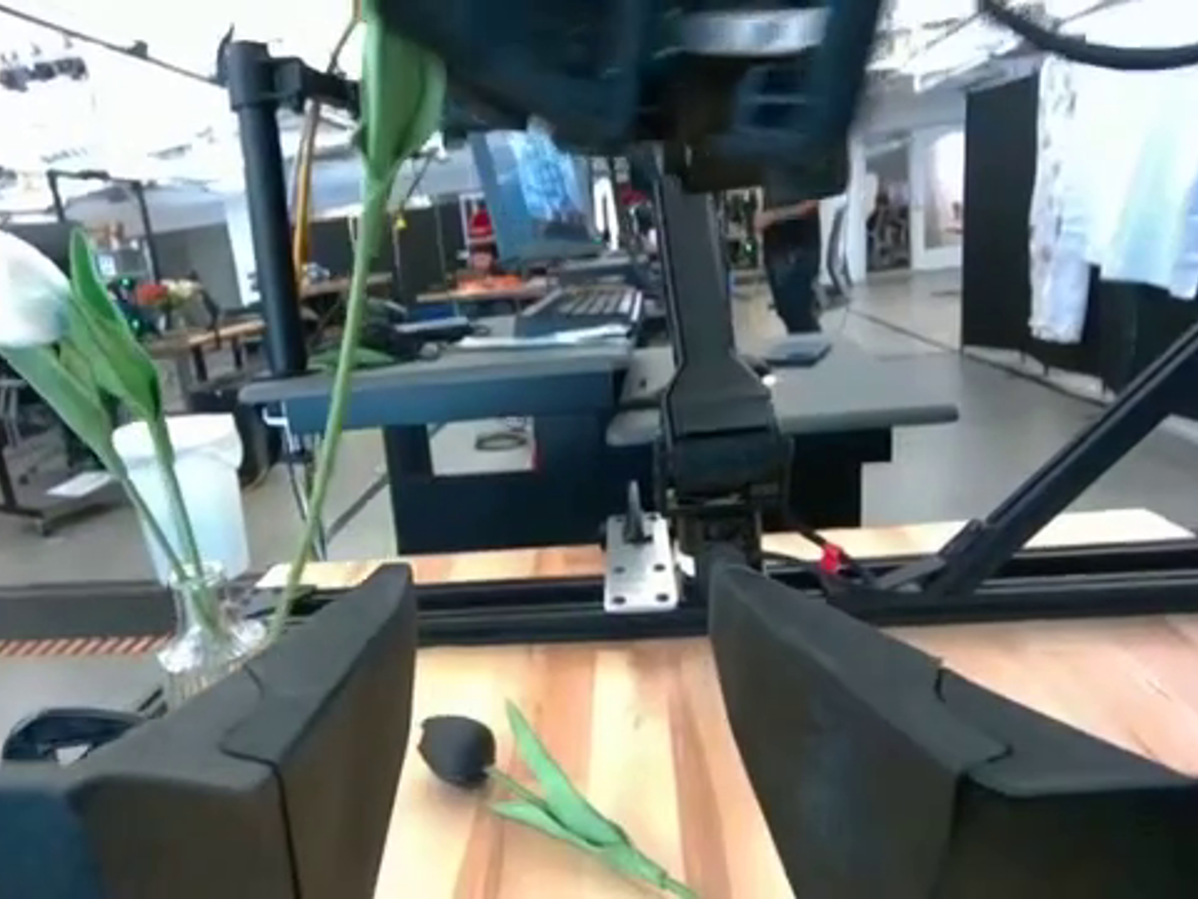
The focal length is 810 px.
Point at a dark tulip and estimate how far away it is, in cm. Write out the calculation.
Position in the image: (455, 737)
Edge pixels: (450, 782), (462, 719)
Size in pixels = √((462 - 450)² + (782 - 719)²) = 64 px
Physical size ≈ 3.2 cm
Distance from the camera = focal length · physical size / size in pixels = 810 · 3.2 / 64 = 40.5 cm
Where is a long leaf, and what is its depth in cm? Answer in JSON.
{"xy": [572, 810], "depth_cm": 37.3}
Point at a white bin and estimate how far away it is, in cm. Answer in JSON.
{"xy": [205, 445], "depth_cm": 290.6}
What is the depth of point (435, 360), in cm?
96.8
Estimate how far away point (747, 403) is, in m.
0.512
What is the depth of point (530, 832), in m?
0.384
